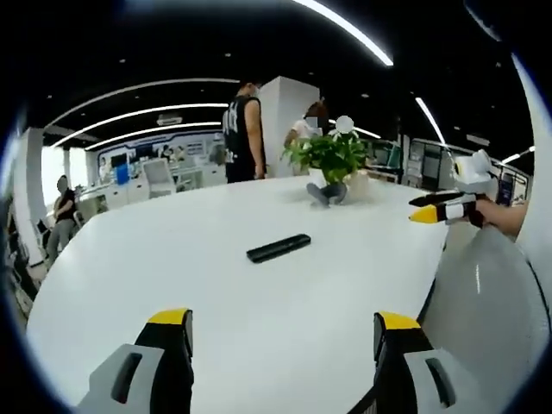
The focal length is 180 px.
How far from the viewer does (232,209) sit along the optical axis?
2.122 feet

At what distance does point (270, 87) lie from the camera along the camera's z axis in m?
2.732

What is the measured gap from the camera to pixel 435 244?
0.389 metres

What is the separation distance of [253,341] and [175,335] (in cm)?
15.5

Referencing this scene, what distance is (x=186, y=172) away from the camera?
2.492 metres

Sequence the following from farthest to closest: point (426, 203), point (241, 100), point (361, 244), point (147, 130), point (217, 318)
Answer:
1. point (147, 130)
2. point (241, 100)
3. point (361, 244)
4. point (426, 203)
5. point (217, 318)

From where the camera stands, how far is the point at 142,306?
20.6 cm

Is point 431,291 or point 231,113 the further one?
point 231,113

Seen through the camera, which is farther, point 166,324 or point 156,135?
point 156,135

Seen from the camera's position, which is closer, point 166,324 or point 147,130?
point 166,324

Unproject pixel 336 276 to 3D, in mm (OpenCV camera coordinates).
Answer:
(93, 98, 307)

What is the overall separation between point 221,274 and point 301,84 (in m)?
3.569

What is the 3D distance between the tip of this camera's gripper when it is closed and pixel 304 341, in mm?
119

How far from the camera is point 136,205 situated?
73.3 centimetres

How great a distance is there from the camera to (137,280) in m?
0.259

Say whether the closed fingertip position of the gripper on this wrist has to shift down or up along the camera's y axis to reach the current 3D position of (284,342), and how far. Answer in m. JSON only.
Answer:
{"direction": "down", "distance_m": 0.097}

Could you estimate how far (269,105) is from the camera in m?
2.878

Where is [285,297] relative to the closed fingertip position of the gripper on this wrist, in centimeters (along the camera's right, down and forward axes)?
(0.4, 6.5, 14.0)

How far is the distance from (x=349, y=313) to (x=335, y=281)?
0.242 feet

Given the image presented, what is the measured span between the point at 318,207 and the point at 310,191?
6.7 cm

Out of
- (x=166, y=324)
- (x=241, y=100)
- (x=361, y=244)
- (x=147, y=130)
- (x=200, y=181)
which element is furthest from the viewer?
(x=147, y=130)

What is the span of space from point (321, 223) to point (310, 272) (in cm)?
23.2

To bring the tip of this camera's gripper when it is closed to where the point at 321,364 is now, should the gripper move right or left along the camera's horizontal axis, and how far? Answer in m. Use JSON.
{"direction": "right", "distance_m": 0.043}

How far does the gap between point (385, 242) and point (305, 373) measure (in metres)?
0.374

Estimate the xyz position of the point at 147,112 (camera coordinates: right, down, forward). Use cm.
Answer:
(-352.7, -281.2, 303.2)

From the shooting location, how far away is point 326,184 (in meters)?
0.771

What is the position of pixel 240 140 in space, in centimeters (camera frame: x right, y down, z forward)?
(-34.5, -62.9, 127.4)
